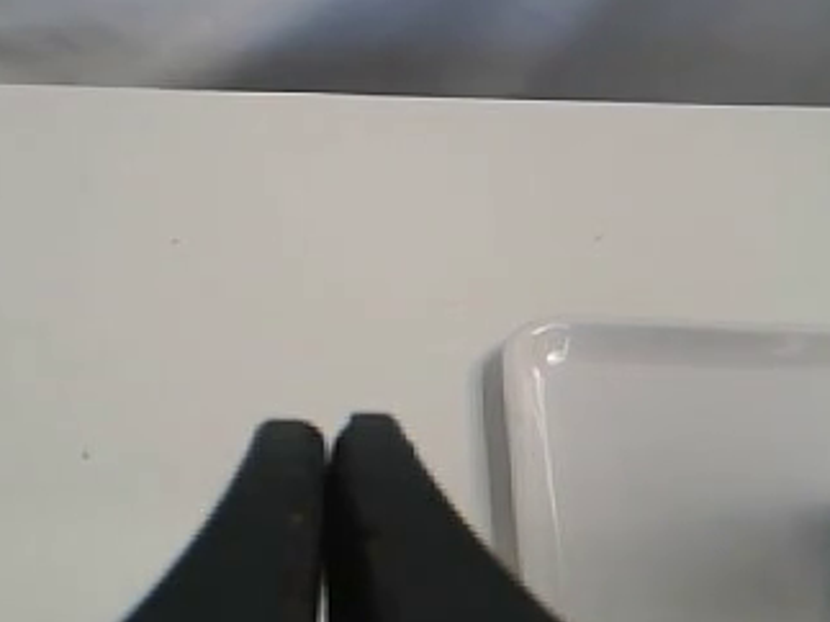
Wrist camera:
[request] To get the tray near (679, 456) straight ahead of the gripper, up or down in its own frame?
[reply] down
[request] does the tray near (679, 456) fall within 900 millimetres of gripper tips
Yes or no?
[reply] yes
